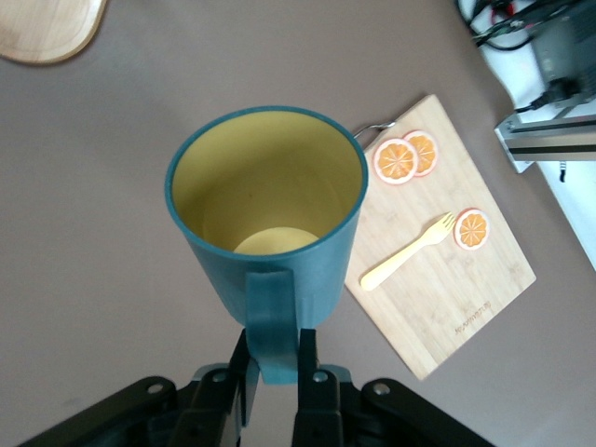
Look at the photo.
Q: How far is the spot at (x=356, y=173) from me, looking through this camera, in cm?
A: about 14.4 centimeters
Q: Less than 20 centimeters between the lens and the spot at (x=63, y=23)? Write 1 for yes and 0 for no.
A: 0
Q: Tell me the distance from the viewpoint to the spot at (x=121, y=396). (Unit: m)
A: about 0.106 meters
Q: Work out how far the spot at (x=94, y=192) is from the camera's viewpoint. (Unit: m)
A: about 0.399 meters
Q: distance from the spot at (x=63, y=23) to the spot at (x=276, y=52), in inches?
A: about 8.5 inches
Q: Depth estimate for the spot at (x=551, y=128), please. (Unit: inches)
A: about 17.4 inches
